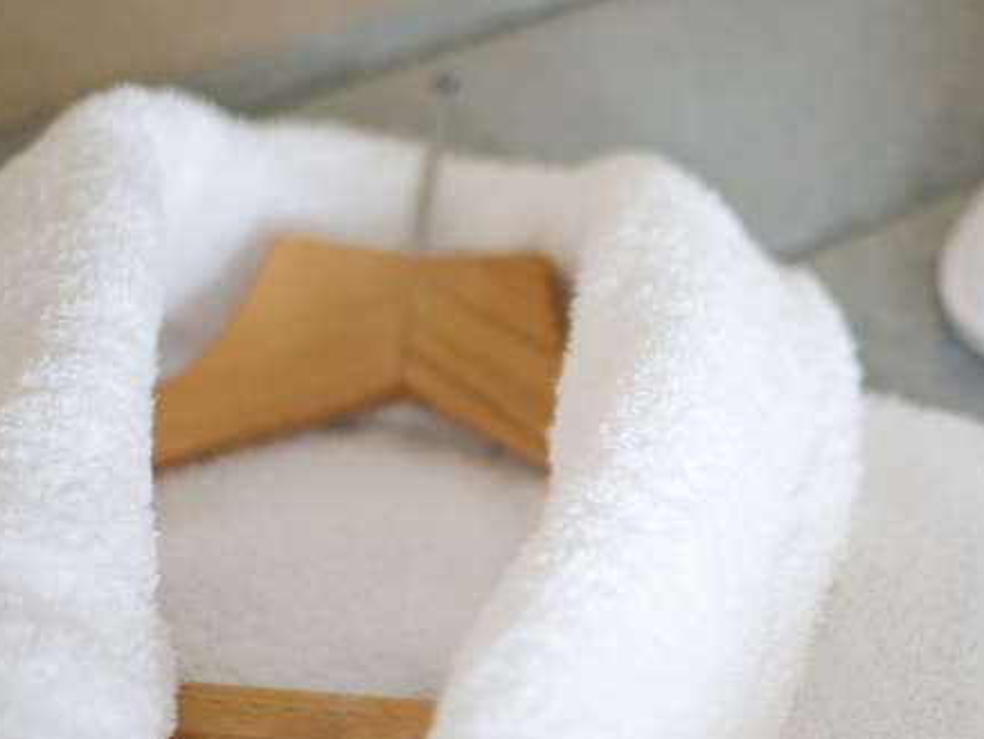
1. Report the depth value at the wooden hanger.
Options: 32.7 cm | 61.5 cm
61.5 cm
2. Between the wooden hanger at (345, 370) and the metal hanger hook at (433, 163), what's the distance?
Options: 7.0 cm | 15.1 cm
7.0 cm
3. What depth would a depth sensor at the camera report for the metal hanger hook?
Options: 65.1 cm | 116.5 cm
65.1 cm
